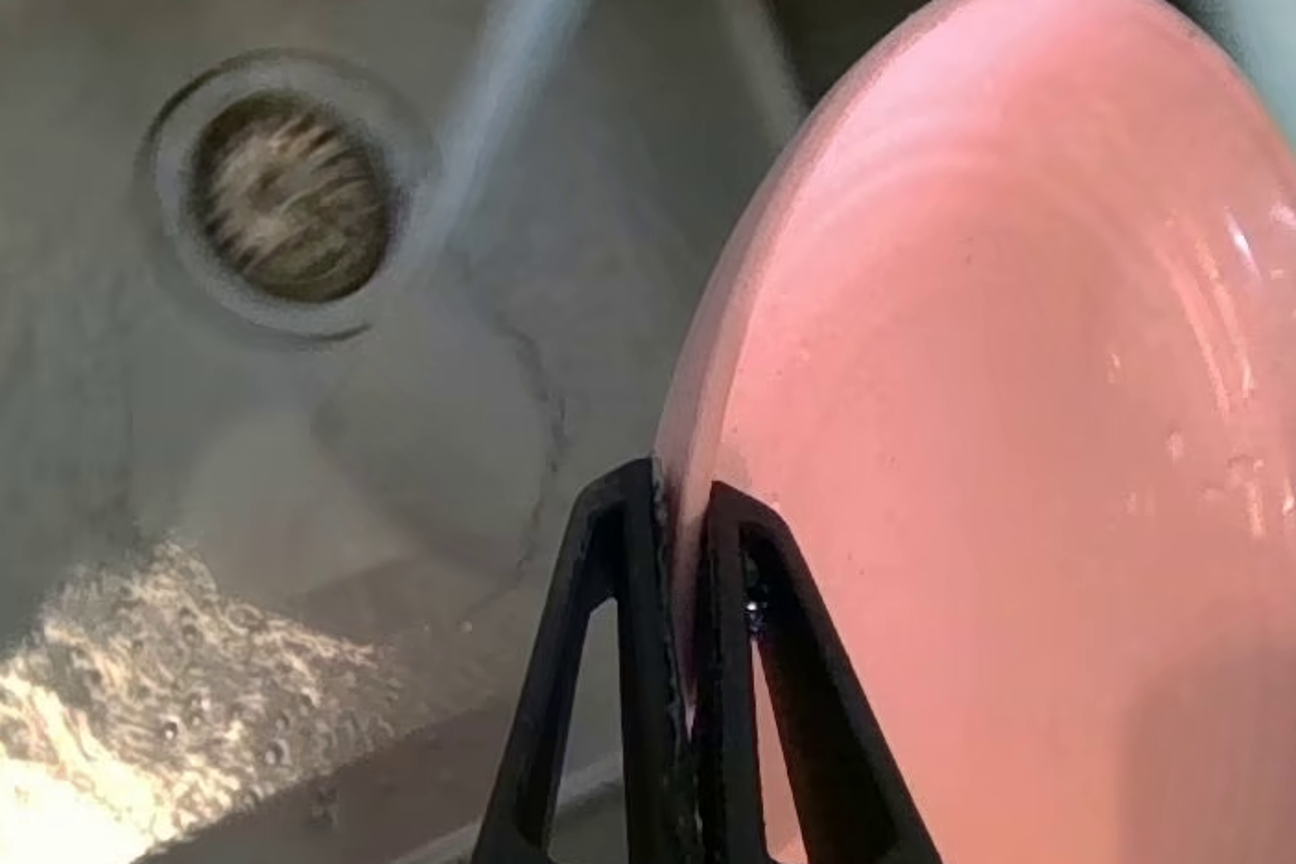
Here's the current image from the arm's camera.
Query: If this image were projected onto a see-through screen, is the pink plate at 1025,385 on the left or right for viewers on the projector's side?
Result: Right.
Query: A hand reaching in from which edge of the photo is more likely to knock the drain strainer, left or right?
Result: Left.
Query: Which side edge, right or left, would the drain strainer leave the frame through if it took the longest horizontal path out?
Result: Right.
